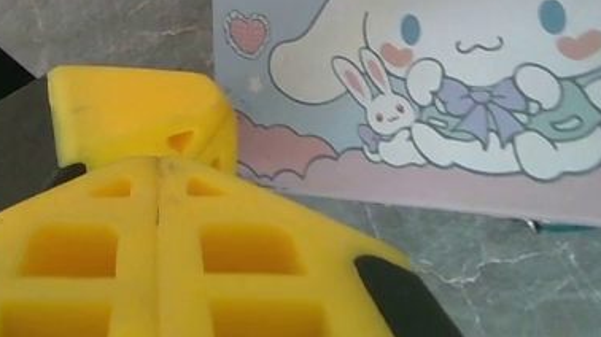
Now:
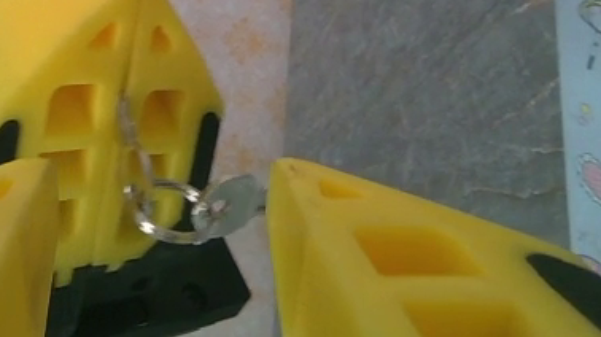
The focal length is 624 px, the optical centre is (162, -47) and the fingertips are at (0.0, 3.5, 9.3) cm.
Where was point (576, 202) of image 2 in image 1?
[222, 60]
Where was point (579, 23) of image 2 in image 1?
out of view
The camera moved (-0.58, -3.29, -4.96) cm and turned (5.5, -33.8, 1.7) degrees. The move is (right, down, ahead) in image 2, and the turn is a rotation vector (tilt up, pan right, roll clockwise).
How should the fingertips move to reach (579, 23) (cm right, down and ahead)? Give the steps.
Match in image 1: out of view, so can't triangulate
Depth: about 22.5 cm
Right of the camera: about 15.2 cm
Down from the camera: about 2.5 cm
From the fingertips = (right, down, depth) - fingertips = (15.2, 2.5, 22.5) - (0.0, 3.5, 9.3) = (15.2, -1.0, 13.2) cm
If I closed now, would that point be between the fingertips? no
